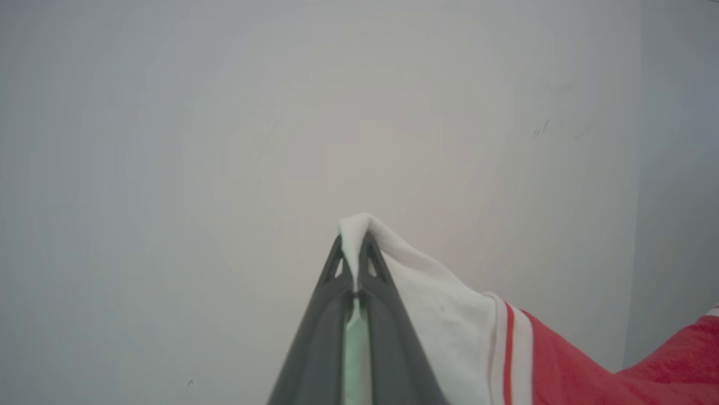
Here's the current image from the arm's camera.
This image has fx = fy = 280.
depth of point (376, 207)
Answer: approx. 33.7 cm
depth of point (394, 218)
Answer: approx. 34.4 cm
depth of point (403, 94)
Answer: approx. 34.6 cm
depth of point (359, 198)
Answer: approx. 32.4 cm
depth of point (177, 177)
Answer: approx. 27.9 cm
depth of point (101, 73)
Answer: approx. 29.9 cm
